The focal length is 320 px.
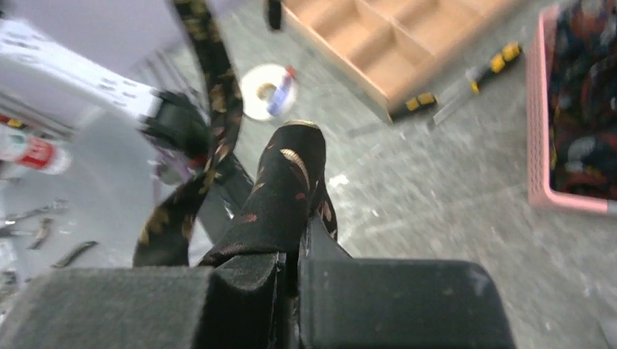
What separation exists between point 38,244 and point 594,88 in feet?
3.371

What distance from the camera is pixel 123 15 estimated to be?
663 millimetres

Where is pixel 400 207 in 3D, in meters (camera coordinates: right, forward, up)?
(0.146, 0.505, -0.053)

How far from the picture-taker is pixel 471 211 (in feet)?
1.555

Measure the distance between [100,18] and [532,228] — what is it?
85.8 cm

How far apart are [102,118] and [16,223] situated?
0.964 ft

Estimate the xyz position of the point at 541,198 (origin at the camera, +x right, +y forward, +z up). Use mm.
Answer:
(312, 420, -33)

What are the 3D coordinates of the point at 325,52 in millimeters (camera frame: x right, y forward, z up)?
(34, 627, 241)

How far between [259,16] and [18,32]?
443 millimetres

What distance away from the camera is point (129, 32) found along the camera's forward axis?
2.276 feet

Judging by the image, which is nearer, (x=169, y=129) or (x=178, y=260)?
(x=178, y=260)

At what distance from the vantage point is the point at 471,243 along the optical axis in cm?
46.1

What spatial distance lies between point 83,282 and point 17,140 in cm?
84.7

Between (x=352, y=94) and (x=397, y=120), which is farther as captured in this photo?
(x=352, y=94)

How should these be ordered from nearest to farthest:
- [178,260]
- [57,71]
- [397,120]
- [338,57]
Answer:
1. [178,260]
2. [57,71]
3. [397,120]
4. [338,57]

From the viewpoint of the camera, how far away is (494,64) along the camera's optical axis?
515mm

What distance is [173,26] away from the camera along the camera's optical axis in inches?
29.00

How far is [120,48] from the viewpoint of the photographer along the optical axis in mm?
710

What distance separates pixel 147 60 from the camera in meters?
0.766

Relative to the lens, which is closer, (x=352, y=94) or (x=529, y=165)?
(x=529, y=165)

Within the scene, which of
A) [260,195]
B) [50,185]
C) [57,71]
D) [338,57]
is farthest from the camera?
[50,185]

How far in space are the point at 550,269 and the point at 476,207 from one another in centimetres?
12.1

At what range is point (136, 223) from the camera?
629 millimetres
